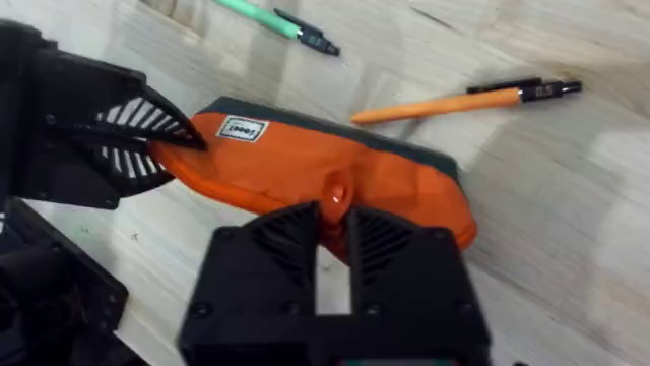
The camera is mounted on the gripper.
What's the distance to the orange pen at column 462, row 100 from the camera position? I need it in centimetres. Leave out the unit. 24.8
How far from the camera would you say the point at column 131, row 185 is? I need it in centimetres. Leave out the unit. 24.4
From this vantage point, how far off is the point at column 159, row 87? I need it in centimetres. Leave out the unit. 34.9
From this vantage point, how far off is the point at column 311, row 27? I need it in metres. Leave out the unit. 0.279
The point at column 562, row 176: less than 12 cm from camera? No.
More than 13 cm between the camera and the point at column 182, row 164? Yes.
